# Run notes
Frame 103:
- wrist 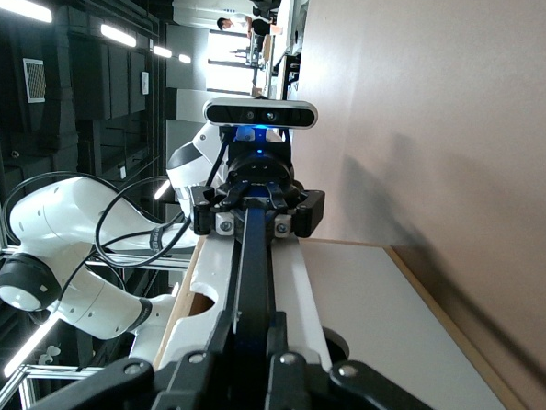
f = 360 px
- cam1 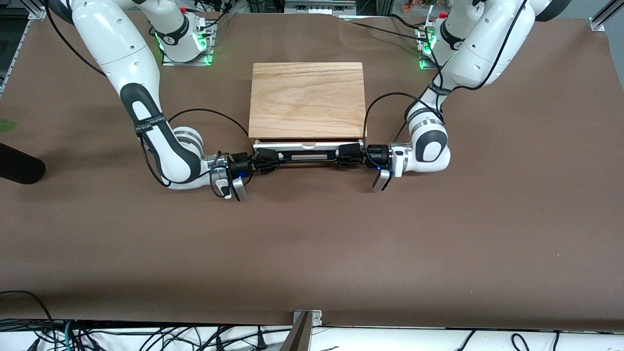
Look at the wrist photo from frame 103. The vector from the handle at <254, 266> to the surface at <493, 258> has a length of 16.7 centimetres.
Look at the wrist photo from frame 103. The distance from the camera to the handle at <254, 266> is 18.1 centimetres.
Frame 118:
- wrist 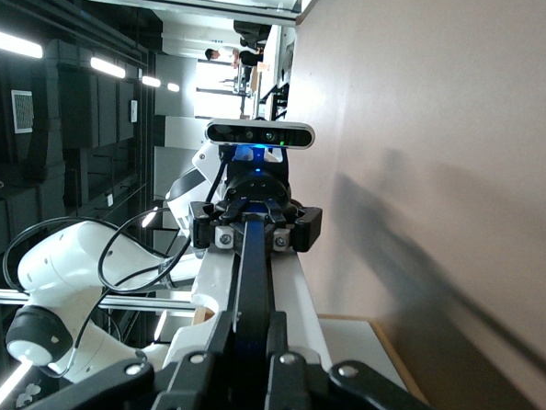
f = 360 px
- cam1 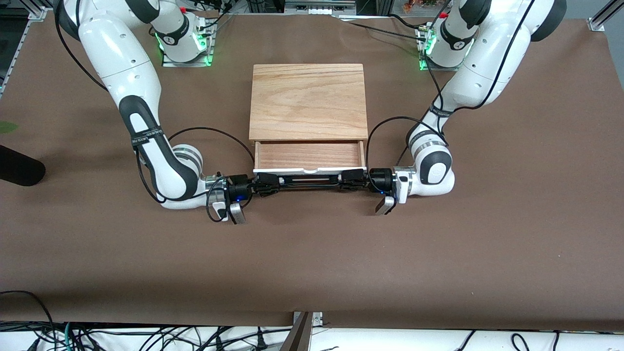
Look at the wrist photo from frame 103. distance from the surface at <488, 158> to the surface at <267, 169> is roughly 17.1 centimetres
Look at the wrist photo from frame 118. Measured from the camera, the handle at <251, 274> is 17.6 centimetres away.
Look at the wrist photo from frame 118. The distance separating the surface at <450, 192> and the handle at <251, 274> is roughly 20.4 centimetres.
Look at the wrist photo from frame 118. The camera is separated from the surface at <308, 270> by 82.2 centimetres.
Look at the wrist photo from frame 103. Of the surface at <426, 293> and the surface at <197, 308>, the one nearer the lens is the surface at <197, 308>.
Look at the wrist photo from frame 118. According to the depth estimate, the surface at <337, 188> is 63.7 centimetres from the camera.
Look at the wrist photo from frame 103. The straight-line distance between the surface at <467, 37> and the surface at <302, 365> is 29.5 centimetres.
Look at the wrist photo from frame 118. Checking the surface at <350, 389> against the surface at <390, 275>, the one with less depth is the surface at <350, 389>.
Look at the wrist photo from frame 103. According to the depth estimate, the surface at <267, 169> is 31.5 centimetres from the camera.
